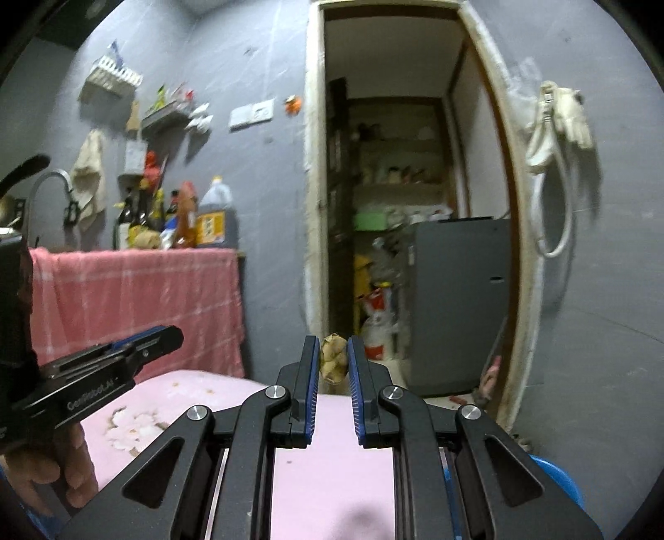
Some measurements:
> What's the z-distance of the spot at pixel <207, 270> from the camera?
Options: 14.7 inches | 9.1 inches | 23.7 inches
23.7 inches
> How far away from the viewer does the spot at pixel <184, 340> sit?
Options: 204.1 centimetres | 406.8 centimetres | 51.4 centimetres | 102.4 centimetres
51.4 centimetres
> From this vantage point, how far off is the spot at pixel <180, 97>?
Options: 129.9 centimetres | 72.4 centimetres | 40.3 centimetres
72.4 centimetres
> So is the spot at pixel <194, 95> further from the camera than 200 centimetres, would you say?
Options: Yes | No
No
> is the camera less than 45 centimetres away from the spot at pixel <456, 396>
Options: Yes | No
No
